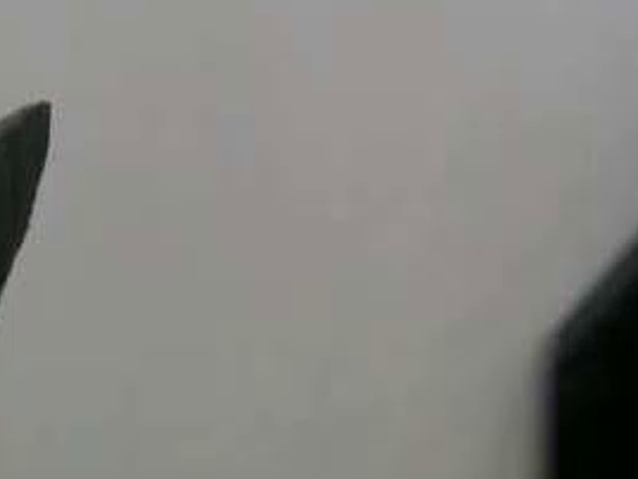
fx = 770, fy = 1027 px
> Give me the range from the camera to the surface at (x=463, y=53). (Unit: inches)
16.7
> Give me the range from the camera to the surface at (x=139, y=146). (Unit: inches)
16.3
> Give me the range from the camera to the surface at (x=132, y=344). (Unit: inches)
16.7
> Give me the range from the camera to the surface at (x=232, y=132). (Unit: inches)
16.4
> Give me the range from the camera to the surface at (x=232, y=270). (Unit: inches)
16.7
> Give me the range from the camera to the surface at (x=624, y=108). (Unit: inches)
17.1
